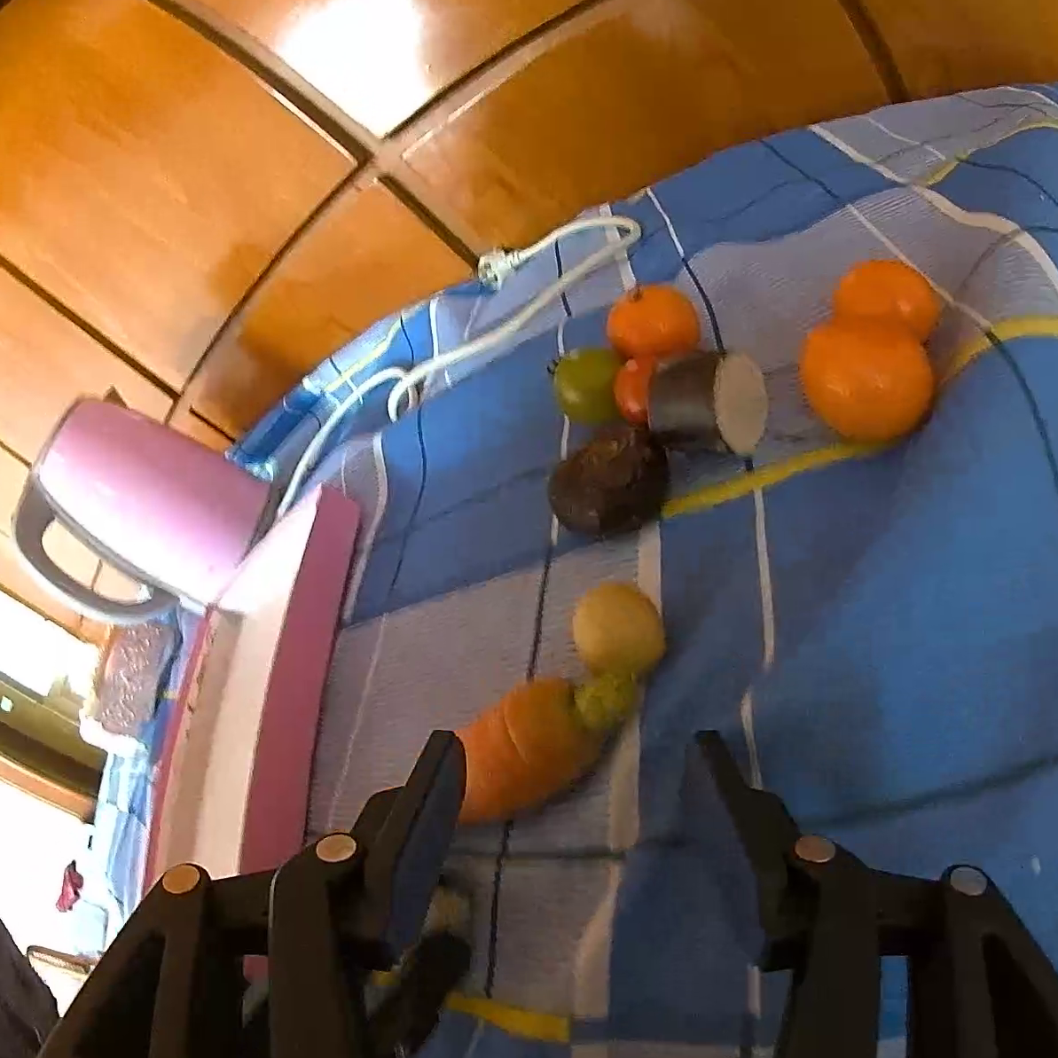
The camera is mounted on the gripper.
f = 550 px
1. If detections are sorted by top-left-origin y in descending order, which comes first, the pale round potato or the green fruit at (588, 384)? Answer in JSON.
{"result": "the pale round potato"}
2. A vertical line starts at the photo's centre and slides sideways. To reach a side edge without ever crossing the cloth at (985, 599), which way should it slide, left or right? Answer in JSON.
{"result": "left"}
